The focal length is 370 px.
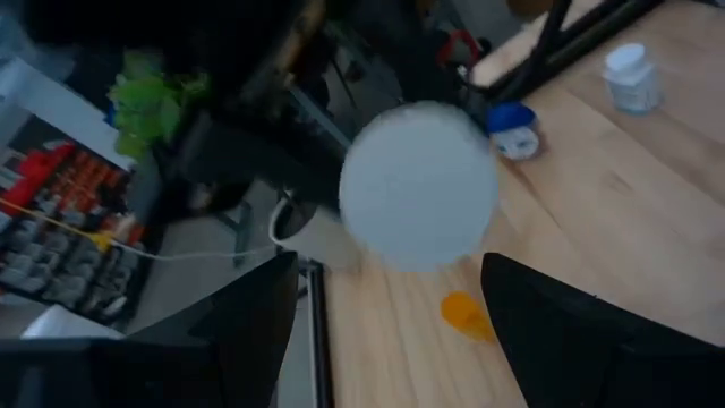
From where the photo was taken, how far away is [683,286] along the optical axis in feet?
1.162

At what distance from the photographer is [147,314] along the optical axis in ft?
11.227

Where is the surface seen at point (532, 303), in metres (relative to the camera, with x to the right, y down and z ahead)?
(0.038, 0.022, 0.082)

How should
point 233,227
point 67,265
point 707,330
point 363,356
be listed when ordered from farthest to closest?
point 67,265 → point 233,227 → point 363,356 → point 707,330

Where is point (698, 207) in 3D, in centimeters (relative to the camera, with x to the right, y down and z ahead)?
(35.2, 0.1, 38.3)

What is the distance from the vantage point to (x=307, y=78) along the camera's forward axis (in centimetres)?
15.3

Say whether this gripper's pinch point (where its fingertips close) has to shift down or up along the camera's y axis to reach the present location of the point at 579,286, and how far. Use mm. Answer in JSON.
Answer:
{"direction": "down", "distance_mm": 70}

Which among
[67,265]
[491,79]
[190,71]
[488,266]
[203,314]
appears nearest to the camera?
[203,314]

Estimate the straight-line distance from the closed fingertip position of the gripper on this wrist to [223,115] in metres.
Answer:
0.080

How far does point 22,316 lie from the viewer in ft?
10.746

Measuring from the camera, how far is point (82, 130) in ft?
11.288

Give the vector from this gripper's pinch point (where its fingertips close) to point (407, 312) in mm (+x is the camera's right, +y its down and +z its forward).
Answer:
(53, 136, 433)

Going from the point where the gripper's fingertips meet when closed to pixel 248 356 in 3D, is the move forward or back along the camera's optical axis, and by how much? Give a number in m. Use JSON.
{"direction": "back", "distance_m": 0.041}

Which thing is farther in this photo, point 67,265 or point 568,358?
point 67,265

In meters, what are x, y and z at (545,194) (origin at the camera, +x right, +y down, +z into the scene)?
(0.251, -0.018, 0.507)

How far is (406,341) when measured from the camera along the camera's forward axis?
514mm

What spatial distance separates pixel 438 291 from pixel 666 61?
1.480 ft

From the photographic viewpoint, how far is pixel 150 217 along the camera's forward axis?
143 millimetres

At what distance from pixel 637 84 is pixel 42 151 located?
437.0 cm

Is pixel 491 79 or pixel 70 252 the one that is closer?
pixel 491 79

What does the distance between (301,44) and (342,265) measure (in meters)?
0.563

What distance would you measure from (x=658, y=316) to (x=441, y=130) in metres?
0.390

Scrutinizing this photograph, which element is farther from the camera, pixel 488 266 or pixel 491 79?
pixel 491 79

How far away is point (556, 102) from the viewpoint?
0.589m

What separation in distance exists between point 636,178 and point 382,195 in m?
0.468

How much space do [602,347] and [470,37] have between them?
2.563 meters

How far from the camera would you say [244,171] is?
13.2 centimetres
